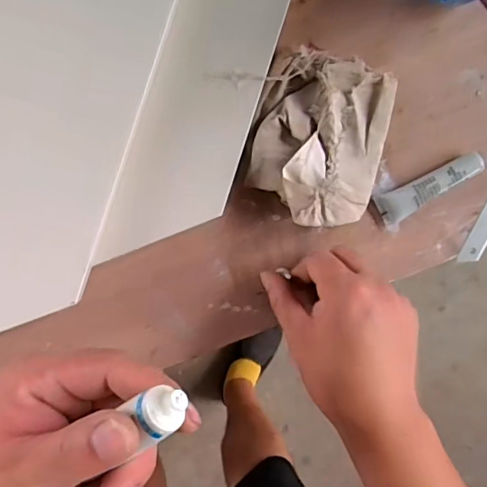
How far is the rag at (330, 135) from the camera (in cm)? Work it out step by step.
Endpoints: (339, 58), (296, 224)
Physical span ≈ 12.8 cm
Span in pixels = √((339 − 296)² + (224 − 58)²) = 171 px
Focal length ≈ 510 px
Distance = focal length × physical span ÷ span in pixels = 510 × 12.8 ÷ 171 = 38.2 cm
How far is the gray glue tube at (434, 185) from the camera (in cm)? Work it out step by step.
Endpoints: (378, 213), (484, 165)
Physical span ≈ 9.4 cm
Span in pixels = √((484 − 378)² + (213 − 165)²) = 116 px
Distance = focal length × physical span ÷ span in pixels = 510 × 9.4 ÷ 116 = 41.3 cm
